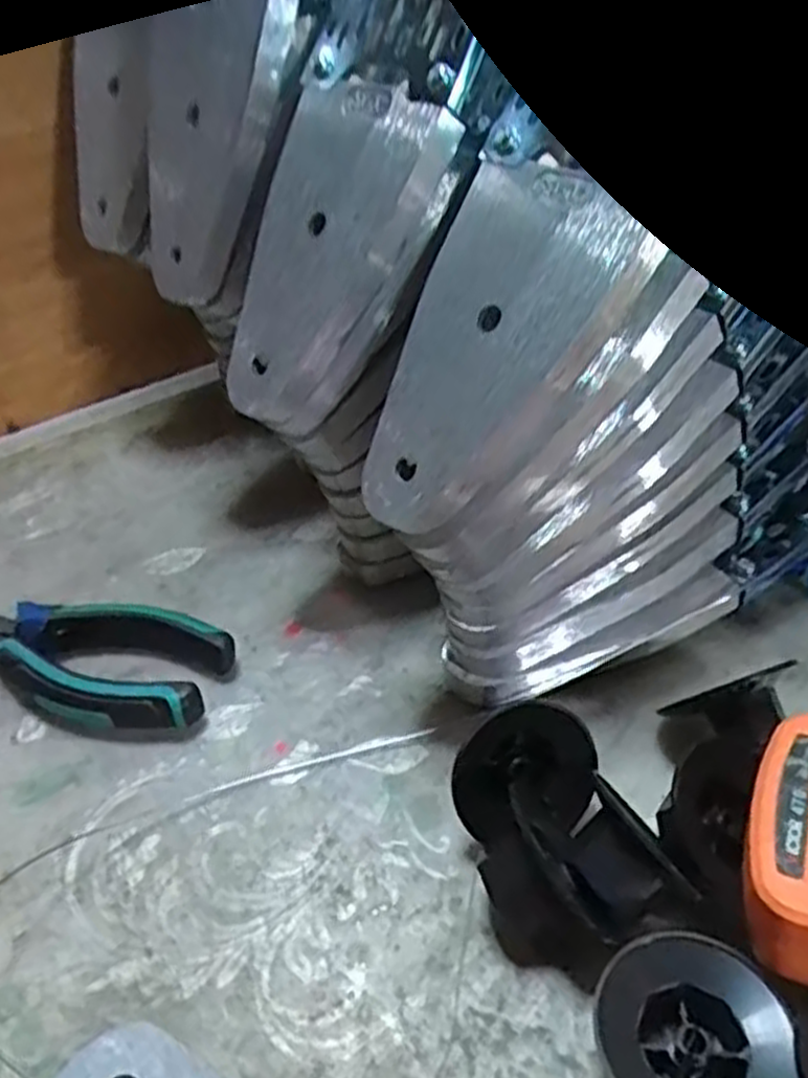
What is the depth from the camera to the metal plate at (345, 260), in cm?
29.3
